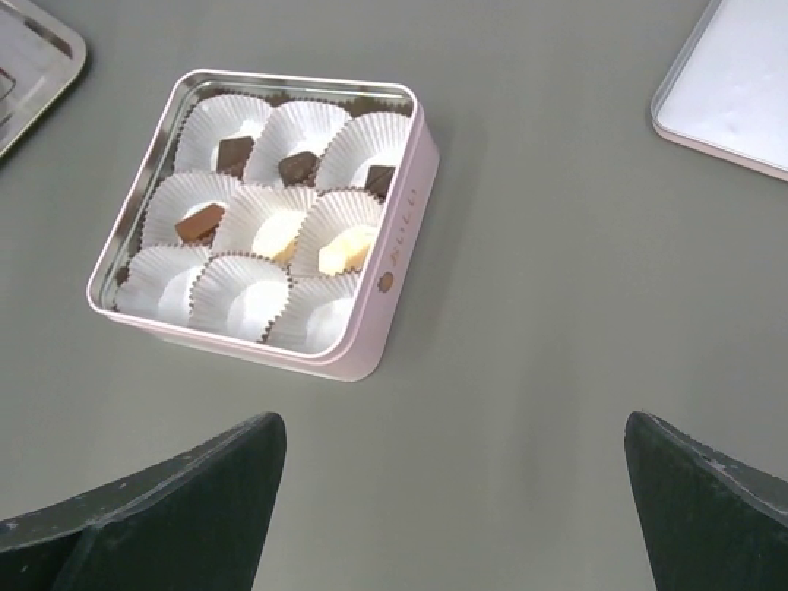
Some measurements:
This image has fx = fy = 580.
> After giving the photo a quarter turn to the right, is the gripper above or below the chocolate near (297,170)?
Below
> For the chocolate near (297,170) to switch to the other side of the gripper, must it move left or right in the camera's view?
Right
